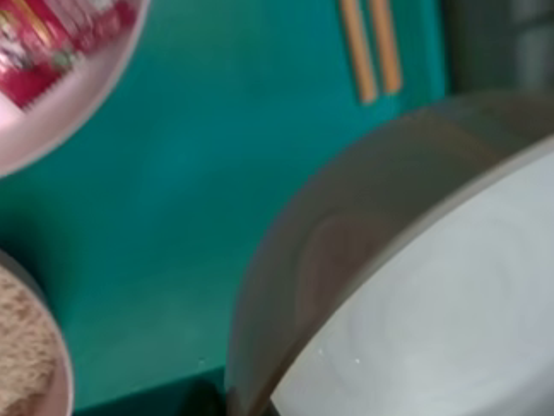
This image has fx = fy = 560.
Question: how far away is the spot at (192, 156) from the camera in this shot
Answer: 241 mm

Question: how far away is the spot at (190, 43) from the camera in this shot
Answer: 230 mm

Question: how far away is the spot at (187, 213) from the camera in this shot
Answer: 246 mm

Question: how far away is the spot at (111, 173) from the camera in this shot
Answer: 233 mm

